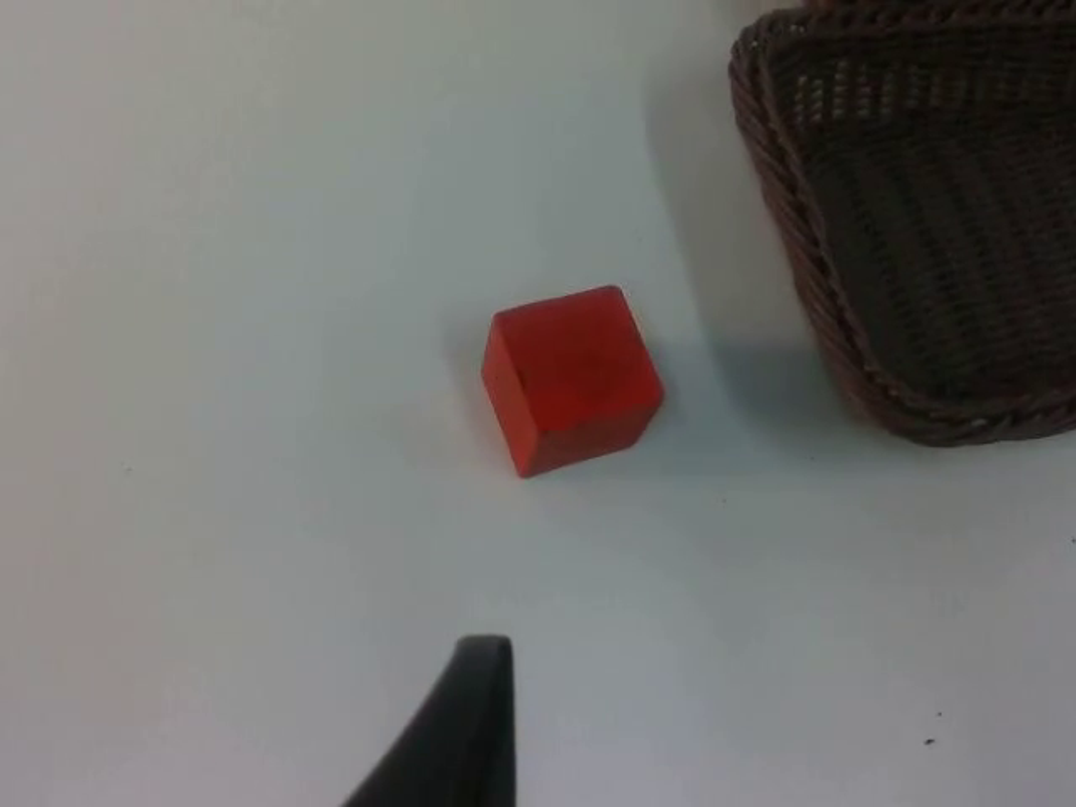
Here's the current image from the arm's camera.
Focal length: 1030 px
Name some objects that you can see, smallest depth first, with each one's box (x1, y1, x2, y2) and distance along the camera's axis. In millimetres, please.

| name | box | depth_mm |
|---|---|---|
| red cube | [483, 286, 664, 477] | 359 |
| brown wicker basket | [730, 0, 1076, 446] | 466 |

